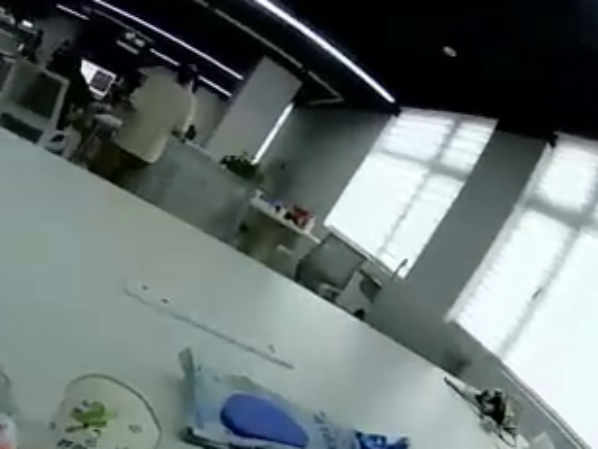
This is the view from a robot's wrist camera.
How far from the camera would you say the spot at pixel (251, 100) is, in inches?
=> 234.2
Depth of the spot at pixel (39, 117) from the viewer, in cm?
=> 217.9
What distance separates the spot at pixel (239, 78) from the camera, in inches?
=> 238.0
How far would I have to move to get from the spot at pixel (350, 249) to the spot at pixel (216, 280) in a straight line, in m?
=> 2.681
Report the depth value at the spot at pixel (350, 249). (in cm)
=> 341.4
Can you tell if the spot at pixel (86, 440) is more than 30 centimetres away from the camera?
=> no
